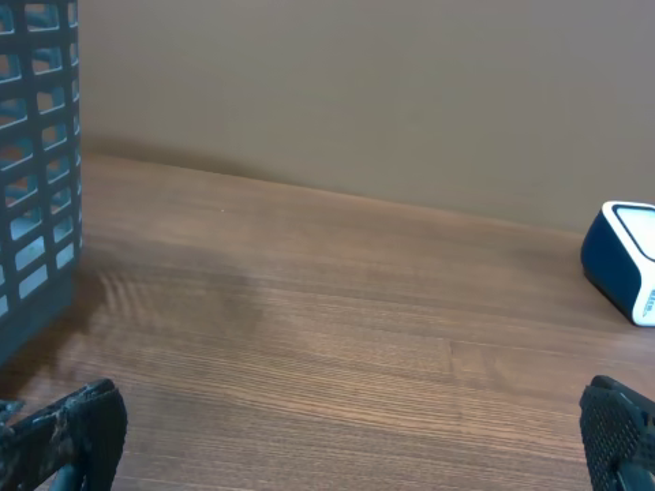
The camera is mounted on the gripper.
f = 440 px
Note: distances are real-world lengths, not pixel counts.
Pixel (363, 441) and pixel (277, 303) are 150 millimetres apart.
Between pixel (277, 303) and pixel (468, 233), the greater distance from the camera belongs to pixel (468, 233).
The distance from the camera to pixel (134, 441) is 267 millimetres.
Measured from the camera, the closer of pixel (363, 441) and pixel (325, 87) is pixel (363, 441).
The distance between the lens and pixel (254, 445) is 273 millimetres.
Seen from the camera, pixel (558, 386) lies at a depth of 343 millimetres.
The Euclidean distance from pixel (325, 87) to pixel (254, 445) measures 436 millimetres.
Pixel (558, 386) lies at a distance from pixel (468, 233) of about 252 millimetres.
